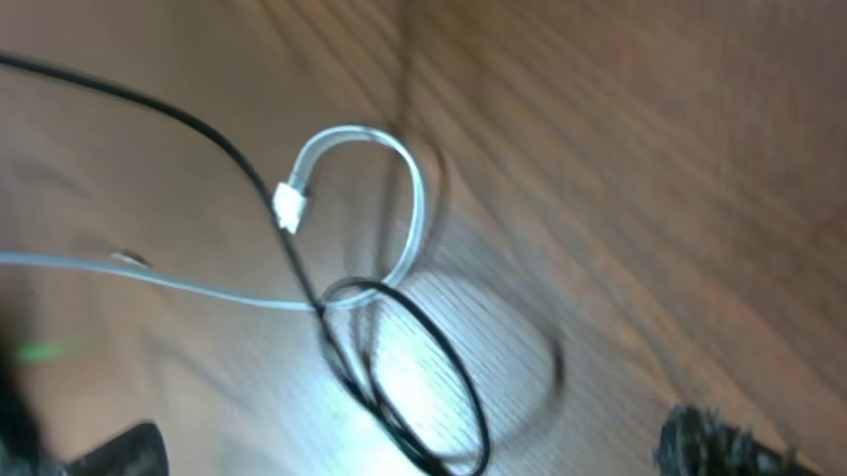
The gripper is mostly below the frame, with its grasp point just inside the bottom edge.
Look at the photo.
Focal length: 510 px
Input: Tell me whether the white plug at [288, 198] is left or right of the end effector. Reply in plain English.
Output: Looks like left.
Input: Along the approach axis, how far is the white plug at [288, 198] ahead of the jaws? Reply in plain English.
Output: About 22.4 cm.
